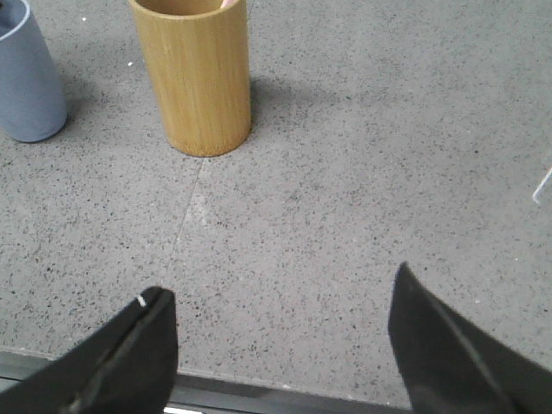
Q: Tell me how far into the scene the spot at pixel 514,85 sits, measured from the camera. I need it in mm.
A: 433 mm
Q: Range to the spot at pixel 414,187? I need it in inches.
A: 14.1 in
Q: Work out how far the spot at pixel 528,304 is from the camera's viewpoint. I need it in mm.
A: 299 mm
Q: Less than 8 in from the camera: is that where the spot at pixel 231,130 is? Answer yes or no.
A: No
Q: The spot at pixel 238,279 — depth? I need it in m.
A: 0.310 m
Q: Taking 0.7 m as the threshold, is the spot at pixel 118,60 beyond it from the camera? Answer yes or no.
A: No
